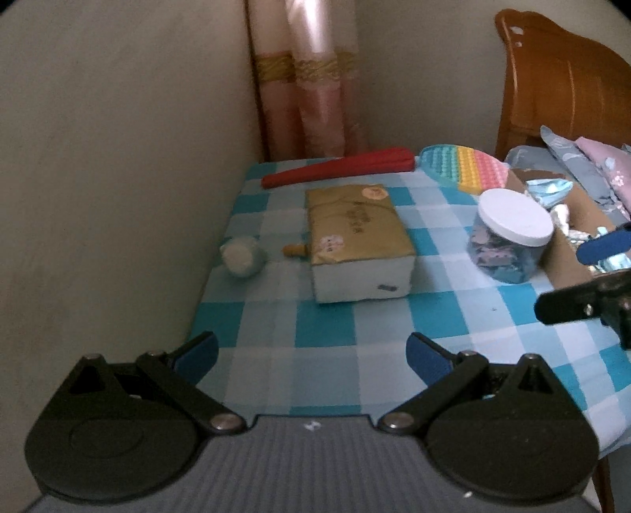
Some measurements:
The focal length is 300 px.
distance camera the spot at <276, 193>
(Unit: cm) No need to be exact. 46
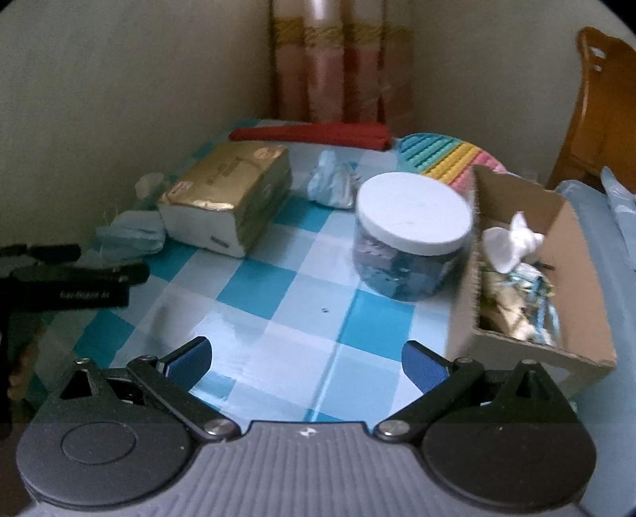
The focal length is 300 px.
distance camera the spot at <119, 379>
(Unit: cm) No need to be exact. 8
